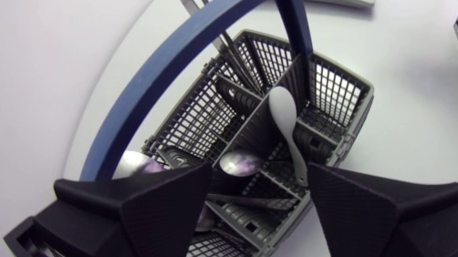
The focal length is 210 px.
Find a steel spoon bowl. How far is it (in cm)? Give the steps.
Position in the image: (240, 161)
Edges: (219, 164), (262, 164)
Size in pixels = 262 − 219 = 43 px
True size ≈ 3.4 cm
Distance from the camera = focal length × true size ÷ size in pixels = 210 × 3.4 ÷ 43 = 16.6 cm
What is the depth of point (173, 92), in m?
0.363
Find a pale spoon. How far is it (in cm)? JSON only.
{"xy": [284, 118], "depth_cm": 16.6}
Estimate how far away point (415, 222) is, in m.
0.035
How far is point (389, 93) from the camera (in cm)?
26.1
